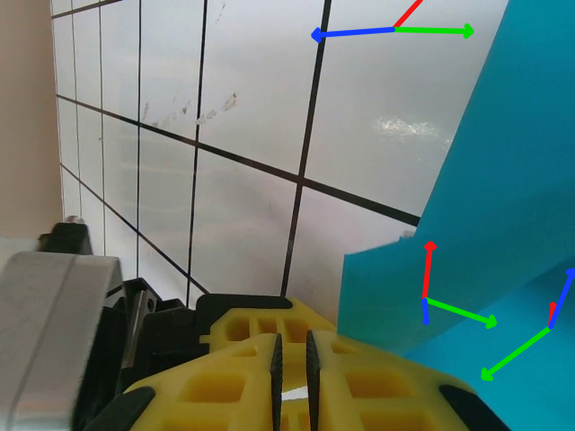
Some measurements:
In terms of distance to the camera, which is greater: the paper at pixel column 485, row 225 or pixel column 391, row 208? pixel column 391, row 208
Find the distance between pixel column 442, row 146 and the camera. 4.7 in
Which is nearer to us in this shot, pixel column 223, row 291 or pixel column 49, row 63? pixel column 223, row 291
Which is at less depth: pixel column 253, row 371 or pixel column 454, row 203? pixel column 253, row 371
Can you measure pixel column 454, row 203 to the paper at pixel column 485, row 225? 0.5 in
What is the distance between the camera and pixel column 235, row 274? 8.8 in
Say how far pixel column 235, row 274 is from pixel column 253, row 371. 6.1 in
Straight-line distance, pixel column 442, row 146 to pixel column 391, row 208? 1.2 in
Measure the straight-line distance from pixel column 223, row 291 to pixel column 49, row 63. 20.0 in
